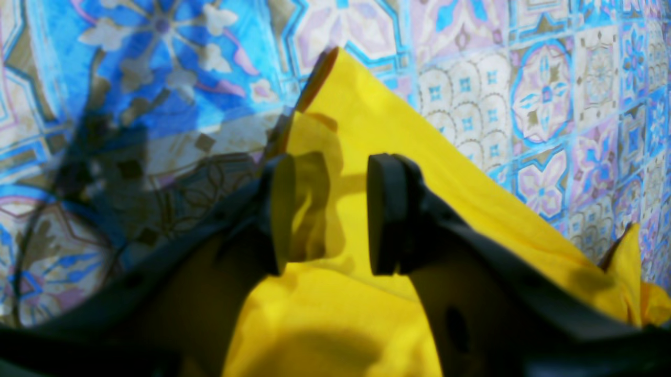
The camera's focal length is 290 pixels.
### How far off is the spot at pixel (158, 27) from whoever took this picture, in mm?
125

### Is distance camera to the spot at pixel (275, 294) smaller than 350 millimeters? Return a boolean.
true

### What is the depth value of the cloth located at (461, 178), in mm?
192

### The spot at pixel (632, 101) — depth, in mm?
309

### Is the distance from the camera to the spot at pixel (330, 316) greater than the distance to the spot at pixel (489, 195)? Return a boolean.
false

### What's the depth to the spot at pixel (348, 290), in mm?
170

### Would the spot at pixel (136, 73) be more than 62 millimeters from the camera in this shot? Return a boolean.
true

